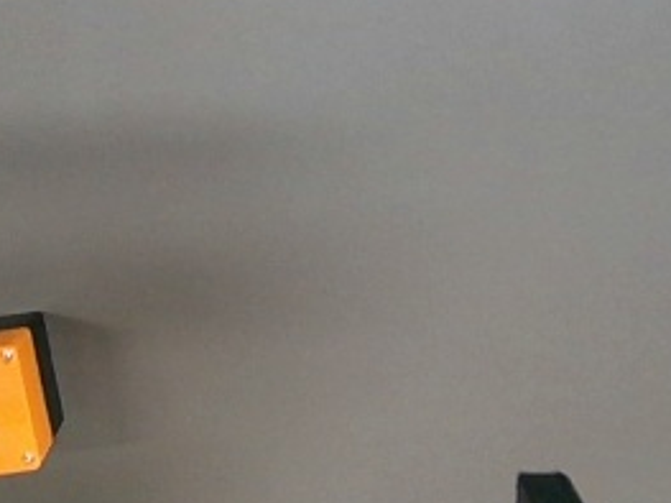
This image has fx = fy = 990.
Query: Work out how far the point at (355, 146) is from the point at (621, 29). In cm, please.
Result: Estimated: 17.7 centimetres.
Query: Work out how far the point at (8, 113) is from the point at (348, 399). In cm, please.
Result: Estimated: 28.3 centimetres.
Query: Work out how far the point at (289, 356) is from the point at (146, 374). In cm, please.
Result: Estimated: 9.3 centimetres.
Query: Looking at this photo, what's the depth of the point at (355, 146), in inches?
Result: Looks like 24.1 inches.
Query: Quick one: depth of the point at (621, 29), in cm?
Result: Roughly 59.9 centimetres.
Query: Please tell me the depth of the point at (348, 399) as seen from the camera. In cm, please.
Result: That's 65.7 centimetres.
